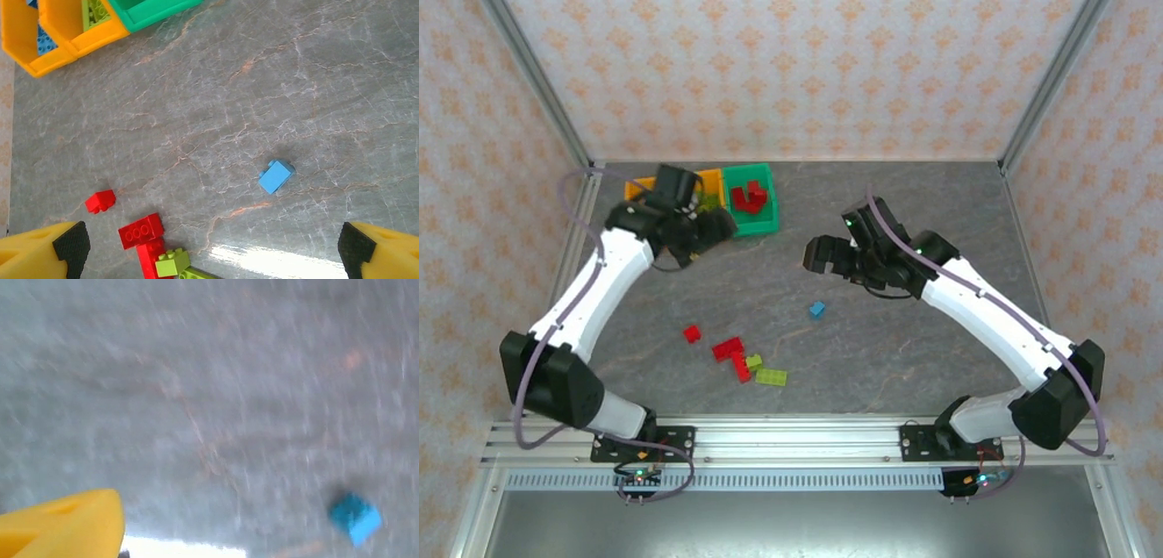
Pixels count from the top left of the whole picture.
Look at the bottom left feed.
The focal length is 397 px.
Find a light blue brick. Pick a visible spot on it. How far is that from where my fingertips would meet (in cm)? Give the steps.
Where the fingertips would meet: pixel (272, 508), depth ~ 9.4 cm
Light blue brick: pixel (355, 518), depth ~ 33.1 cm
Ahead = object depth - fingertip depth = 33.1 - 9.4 = 23.7 cm
Right of the fingertips ~ 7.3 cm
Down from the fingertips ~ 9.7 cm
Distance = sqrt(ahead**2 + right**2 + down**2) = sqrt(23.7**2 + 7.3**2 + 9.7**2) = 26.6 cm
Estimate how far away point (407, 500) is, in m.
0.40
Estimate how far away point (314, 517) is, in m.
0.35
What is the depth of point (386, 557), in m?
0.39
